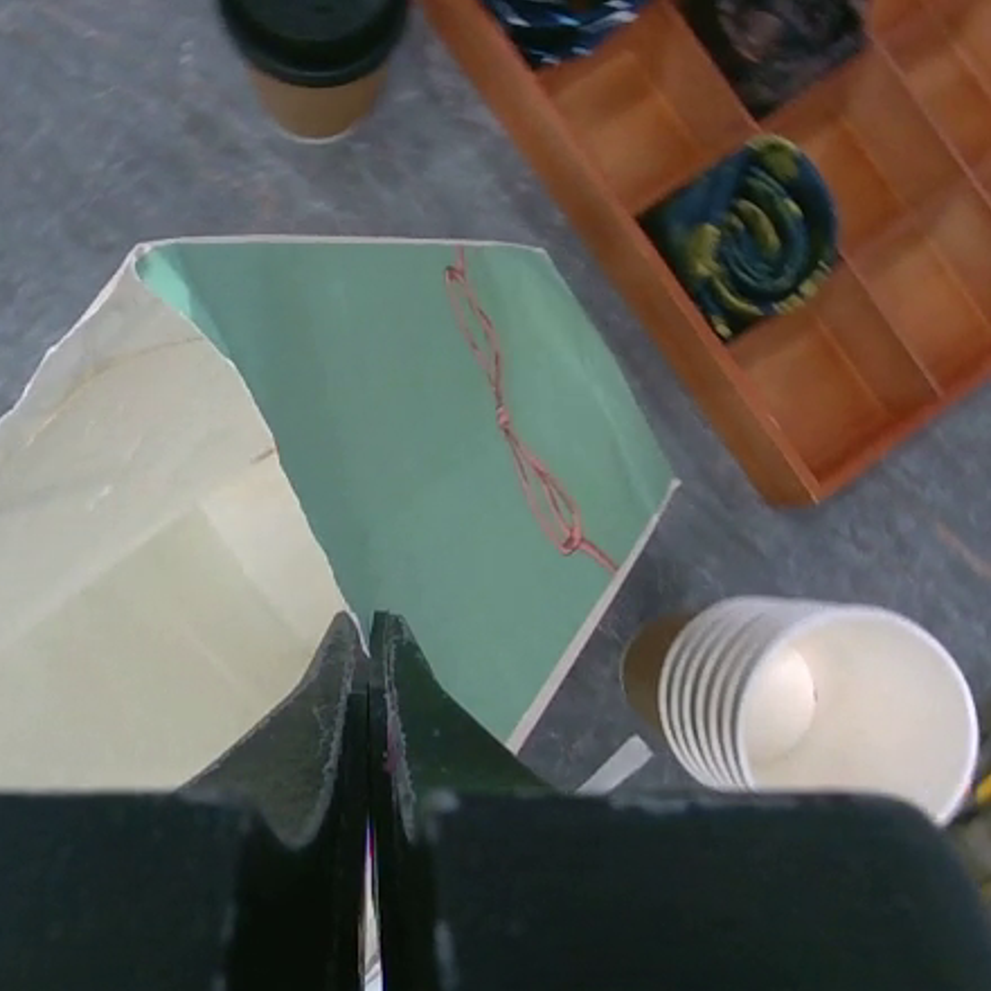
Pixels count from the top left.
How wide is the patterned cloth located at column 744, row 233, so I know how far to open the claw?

0.082 metres

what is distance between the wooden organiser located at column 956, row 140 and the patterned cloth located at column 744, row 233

0.167 metres

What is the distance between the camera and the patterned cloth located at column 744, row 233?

0.445 metres

